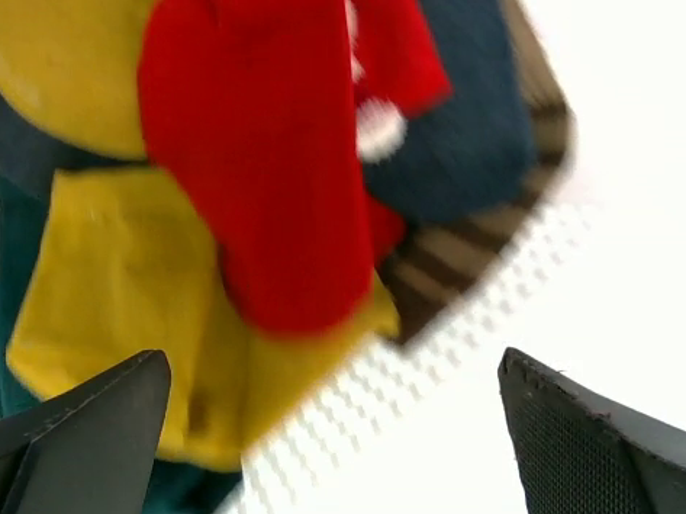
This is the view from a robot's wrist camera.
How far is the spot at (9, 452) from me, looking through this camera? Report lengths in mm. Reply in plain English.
The depth of the spot at (9, 452) is 79mm.
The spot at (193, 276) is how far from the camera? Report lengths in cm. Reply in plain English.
The depth of the spot at (193, 276) is 21cm.
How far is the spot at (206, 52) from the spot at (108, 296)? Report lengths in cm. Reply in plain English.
As the crow flies, the spot at (206, 52) to the spot at (108, 296) is 9cm.
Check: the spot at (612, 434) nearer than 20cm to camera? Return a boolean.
true
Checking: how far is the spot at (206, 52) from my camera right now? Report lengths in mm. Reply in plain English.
From the viewpoint of this photo, the spot at (206, 52) is 183mm away.
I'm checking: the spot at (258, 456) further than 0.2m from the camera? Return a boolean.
true
